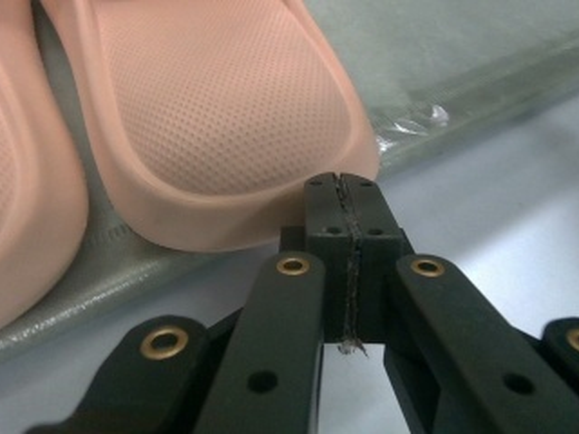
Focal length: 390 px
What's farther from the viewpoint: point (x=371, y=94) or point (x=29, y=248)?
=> point (x=371, y=94)
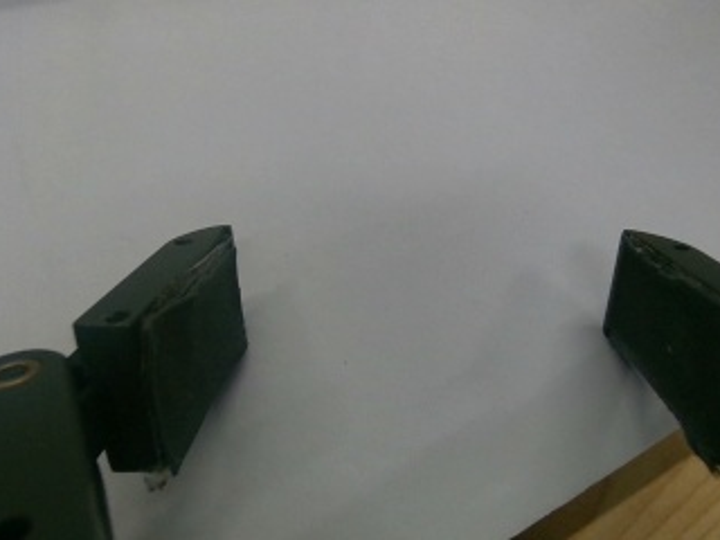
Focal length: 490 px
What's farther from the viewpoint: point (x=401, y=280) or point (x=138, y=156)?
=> point (x=138, y=156)
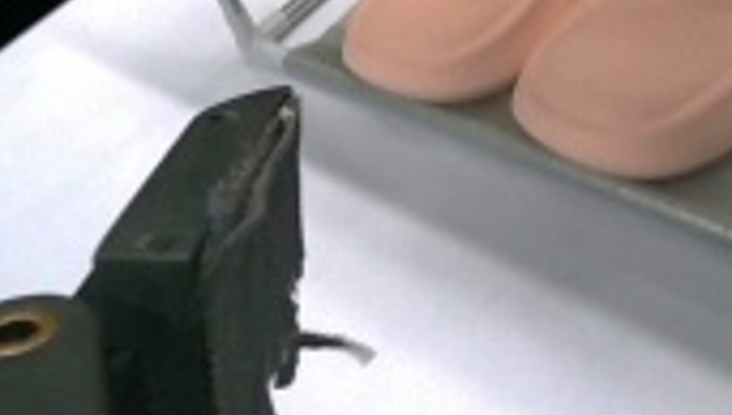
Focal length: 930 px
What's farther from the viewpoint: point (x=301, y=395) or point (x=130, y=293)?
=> point (x=301, y=395)
